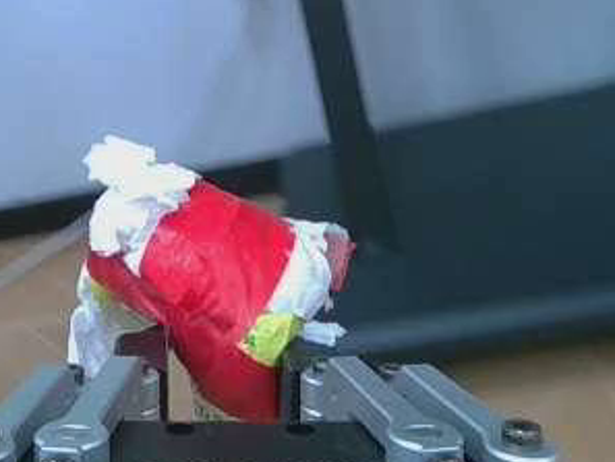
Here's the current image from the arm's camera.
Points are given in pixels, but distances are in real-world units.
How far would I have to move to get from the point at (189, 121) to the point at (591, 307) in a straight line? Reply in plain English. distance from the point at (189, 121) to the point at (591, 307) is roughly 59.8 cm
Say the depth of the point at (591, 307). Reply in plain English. From where the picture was taken, the point at (591, 307) is about 68.5 cm away.
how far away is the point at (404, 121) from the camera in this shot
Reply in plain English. The point at (404, 121) lies at roughly 106.6 cm from the camera.
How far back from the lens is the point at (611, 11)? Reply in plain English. Seen from the camera, the point at (611, 11) lies at a depth of 101.6 cm.
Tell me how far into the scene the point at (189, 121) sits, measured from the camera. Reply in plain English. The scene depth at the point at (189, 121) is 109.3 cm.
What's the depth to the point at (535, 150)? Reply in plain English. By my estimate, the point at (535, 150) is 91.6 cm from the camera.
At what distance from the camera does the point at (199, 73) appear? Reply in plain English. The point at (199, 73) has a depth from the camera of 105.9 cm.
